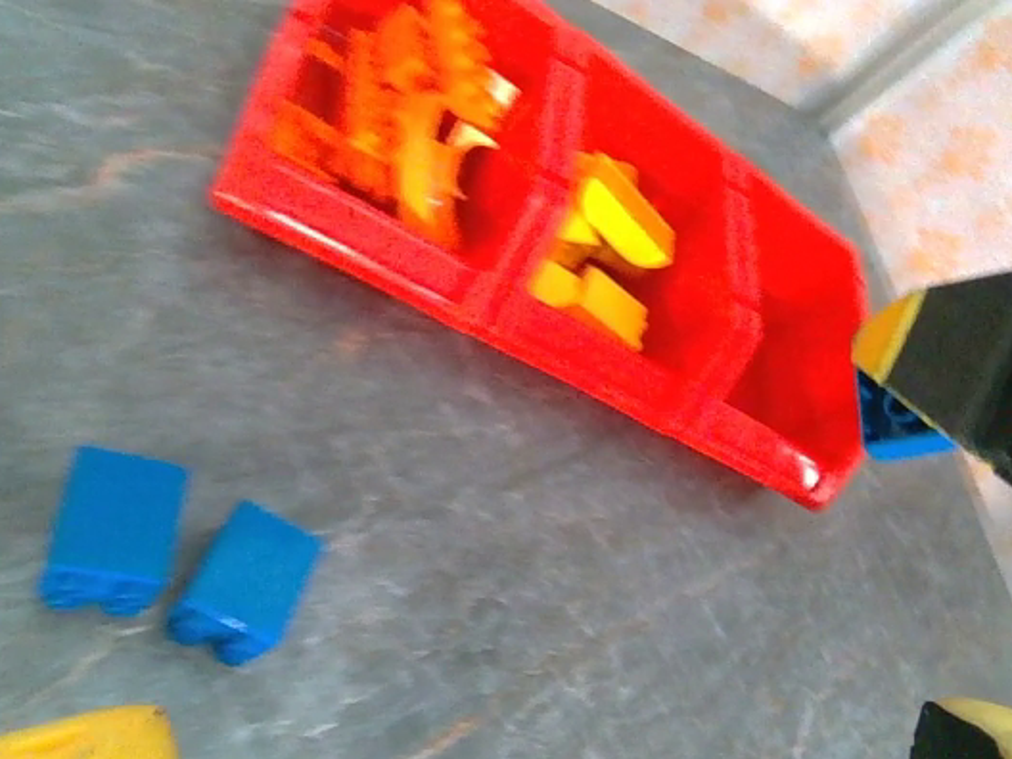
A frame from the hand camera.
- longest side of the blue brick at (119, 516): 46mm.
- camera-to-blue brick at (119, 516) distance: 222mm.
